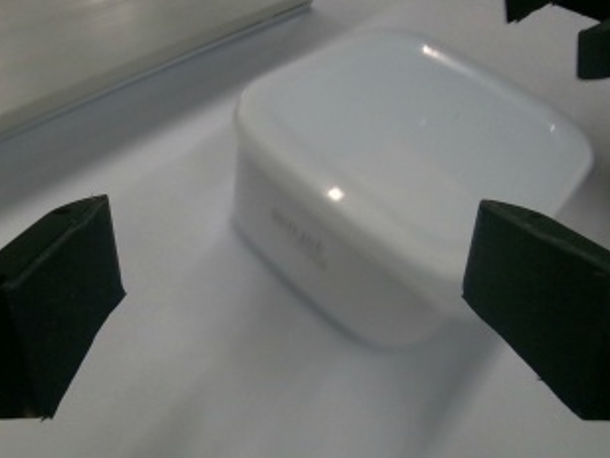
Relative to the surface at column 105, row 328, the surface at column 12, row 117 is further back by four centimetres.
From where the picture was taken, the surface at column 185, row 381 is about fifteen centimetres away.
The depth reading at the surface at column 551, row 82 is thirty-six centimetres.
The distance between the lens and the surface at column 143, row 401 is fourteen centimetres.
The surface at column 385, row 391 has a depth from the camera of seventeen centimetres.
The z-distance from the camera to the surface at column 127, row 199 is twenty centimetres.
